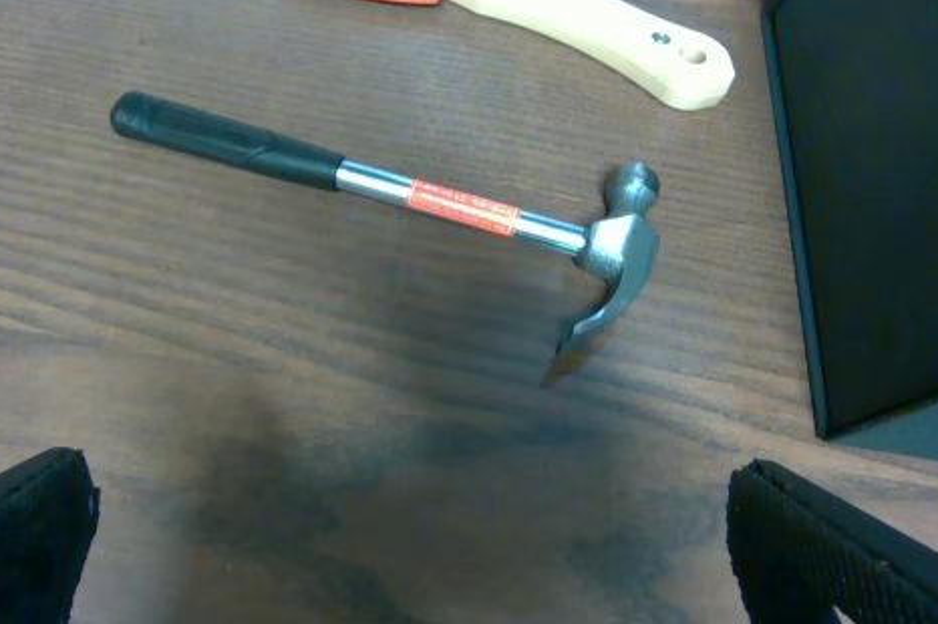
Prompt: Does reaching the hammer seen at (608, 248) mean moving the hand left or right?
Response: right

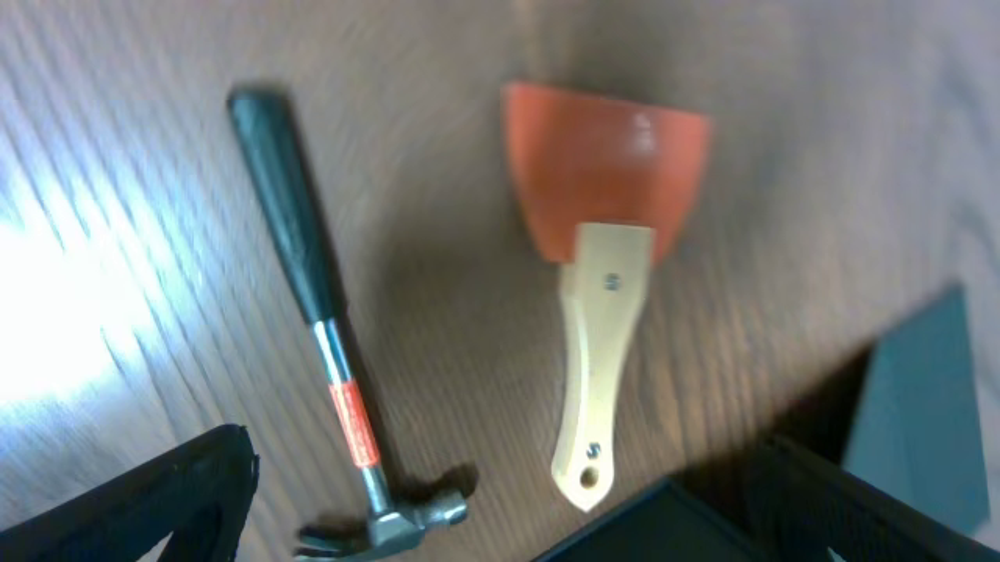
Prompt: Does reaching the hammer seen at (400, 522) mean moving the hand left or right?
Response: left

